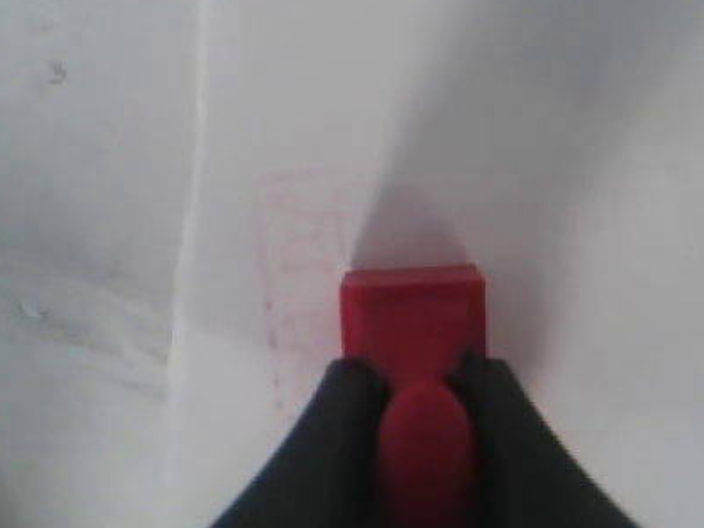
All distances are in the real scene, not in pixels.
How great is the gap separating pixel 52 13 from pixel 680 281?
0.337ft

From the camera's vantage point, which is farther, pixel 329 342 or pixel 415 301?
pixel 329 342

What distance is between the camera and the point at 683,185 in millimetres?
131

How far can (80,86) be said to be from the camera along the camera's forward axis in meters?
0.13

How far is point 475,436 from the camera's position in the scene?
98 millimetres

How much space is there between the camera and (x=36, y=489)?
5.59 inches

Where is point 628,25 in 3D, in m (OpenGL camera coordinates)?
(0.042, 0.036, -0.127)

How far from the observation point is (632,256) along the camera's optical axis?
0.13m

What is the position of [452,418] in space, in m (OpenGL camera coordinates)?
(0.011, -0.017, -0.097)

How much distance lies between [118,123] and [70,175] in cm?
1.1

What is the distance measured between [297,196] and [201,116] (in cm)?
1.9

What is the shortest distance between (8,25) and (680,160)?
0.336ft

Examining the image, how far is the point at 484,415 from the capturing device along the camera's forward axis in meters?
0.10

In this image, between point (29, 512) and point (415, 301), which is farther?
point (29, 512)

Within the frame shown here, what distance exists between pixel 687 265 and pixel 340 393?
0.06 metres

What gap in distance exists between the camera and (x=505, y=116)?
130 mm

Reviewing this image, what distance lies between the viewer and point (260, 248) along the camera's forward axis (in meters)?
0.14

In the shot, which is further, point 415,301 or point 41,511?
point 41,511

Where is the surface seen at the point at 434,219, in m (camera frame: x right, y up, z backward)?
(0.013, 0.007, -0.133)

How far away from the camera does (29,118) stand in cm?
13.2

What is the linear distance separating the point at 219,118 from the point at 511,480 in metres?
0.07
